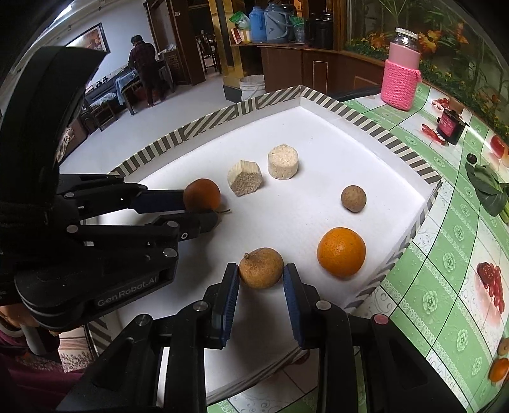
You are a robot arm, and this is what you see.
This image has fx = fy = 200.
Q: Compute the depth of the orange at (342,248) in camera coordinates. Answer in inches.
A: 4 inches
Q: Test: the tan round fruit at (260,267) width greater than 0.5 inches? Answer yes or no.
A: yes
Q: Which one is deeper in the image, the cloth at (400,81) or the tan round fruit at (260,267)?
A: the cloth
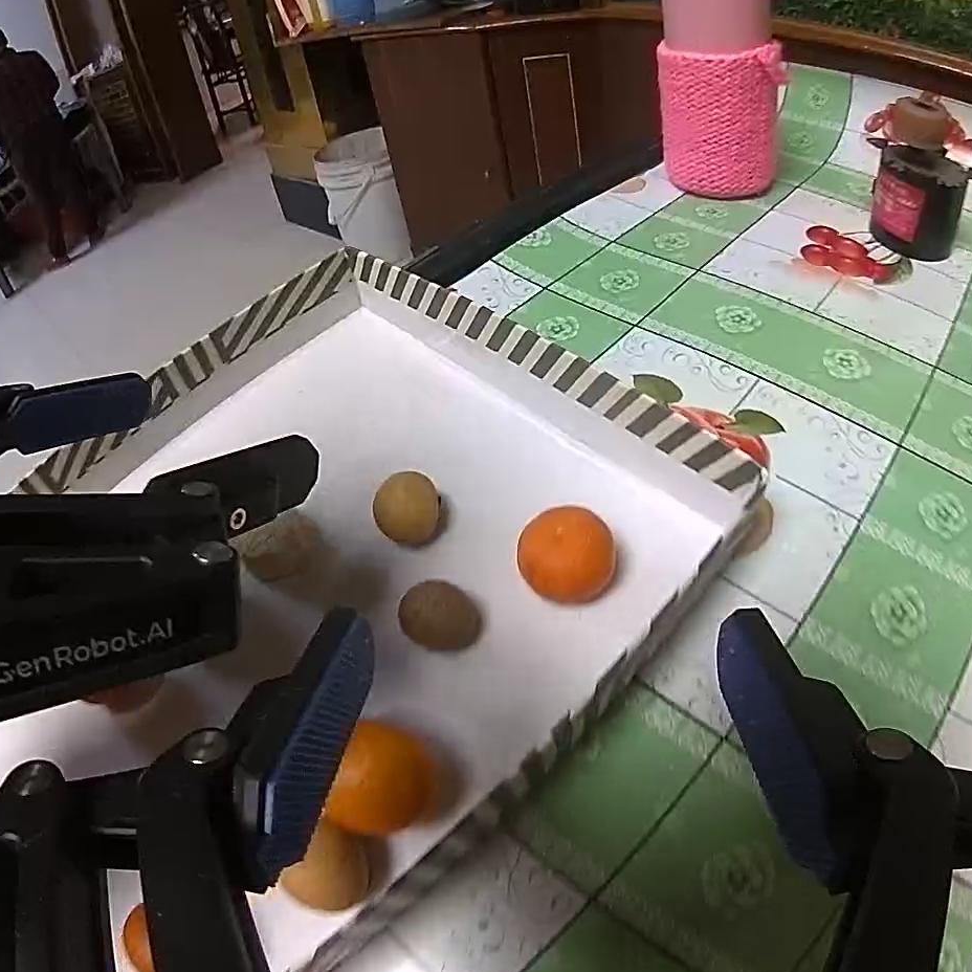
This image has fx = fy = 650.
Q: Compute the depth of the brown fruit at (440,616) in camera coordinates. Answer in inches.
A: 7 inches
Q: Test: the brown fruit at (440,616) width greater than 2 inches? Answer yes or no.
A: no
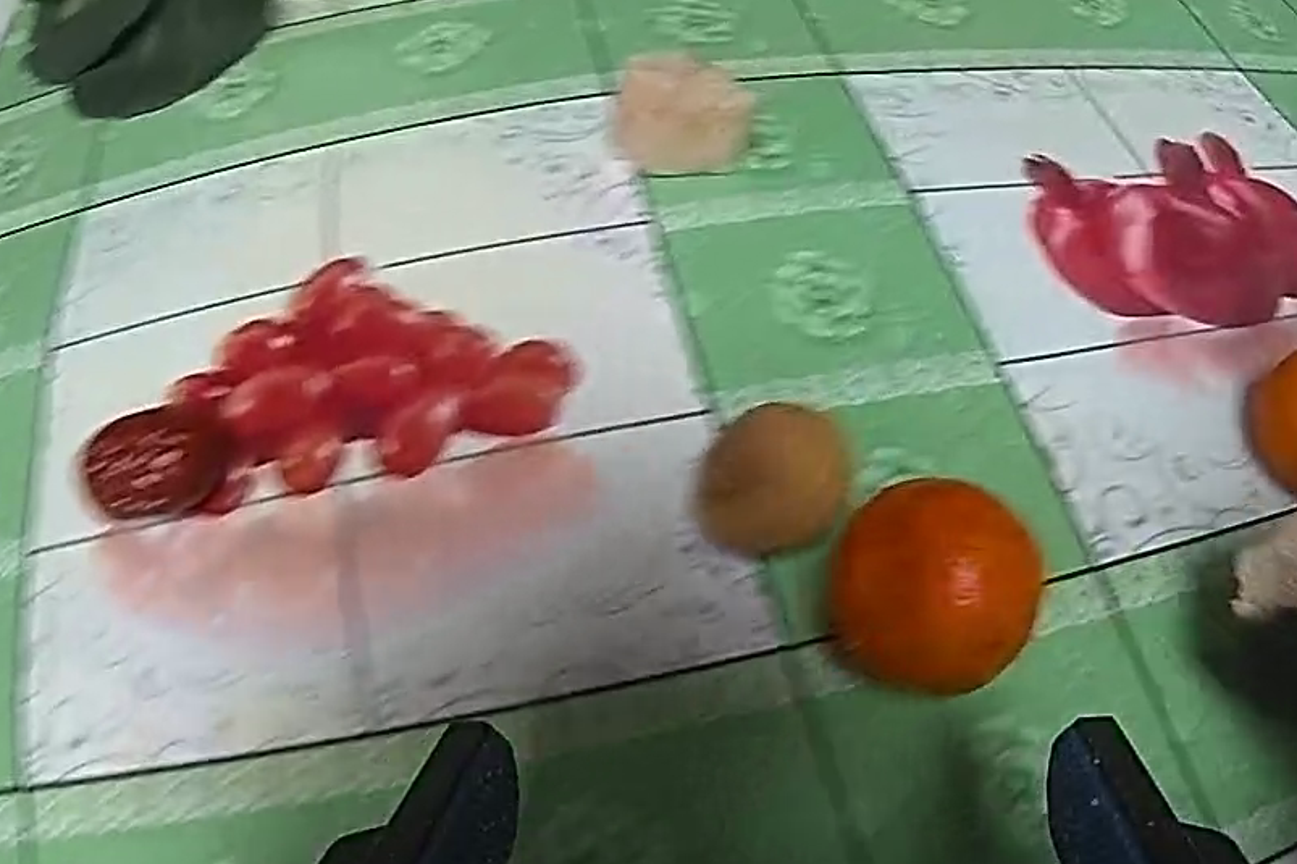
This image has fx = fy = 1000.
Q: Compute the depth of the brown fruit at (769,493) in camera coordinates. Answer in inches.
A: 6 inches
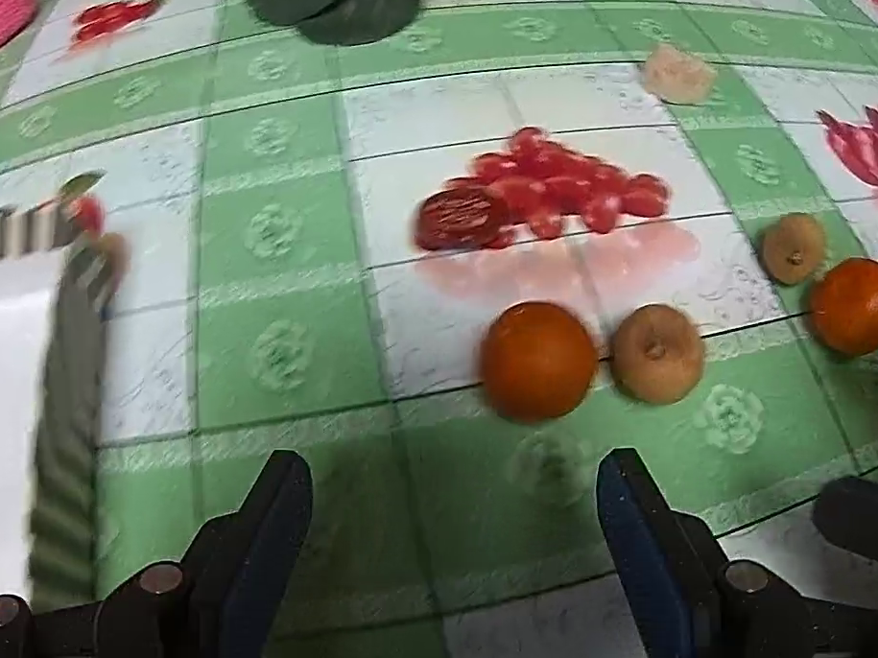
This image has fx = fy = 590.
Q: Compute the depth of the round brown-orange fruit at (537,348) in camera coordinates. Answer in inches.
A: 6 inches
